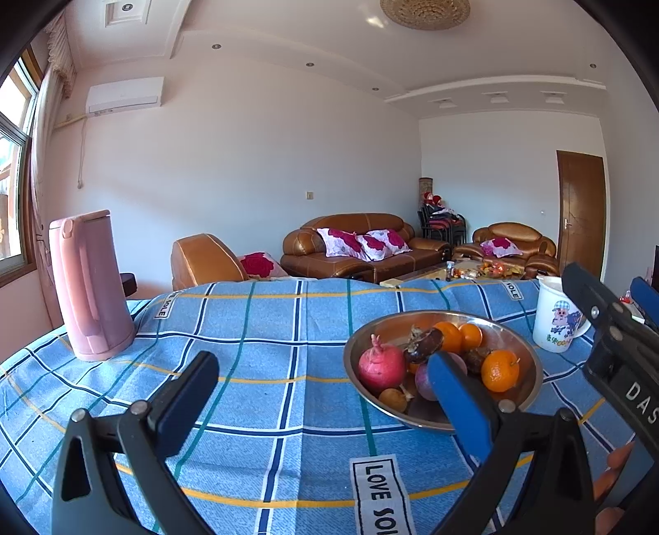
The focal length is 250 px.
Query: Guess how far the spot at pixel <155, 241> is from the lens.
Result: about 198.8 centimeters
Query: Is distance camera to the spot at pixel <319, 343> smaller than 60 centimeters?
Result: yes
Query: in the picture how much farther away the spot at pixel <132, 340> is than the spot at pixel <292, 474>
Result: about 19.6 centimeters
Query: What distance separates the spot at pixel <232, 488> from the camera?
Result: about 13.1 centimeters
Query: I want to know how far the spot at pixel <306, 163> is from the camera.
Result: about 279.3 centimeters
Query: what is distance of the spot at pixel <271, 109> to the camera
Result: about 235.7 centimeters
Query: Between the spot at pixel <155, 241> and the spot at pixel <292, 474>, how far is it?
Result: about 246.4 centimeters
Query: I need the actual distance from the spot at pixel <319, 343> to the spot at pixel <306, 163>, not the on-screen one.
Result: about 287.6 centimeters
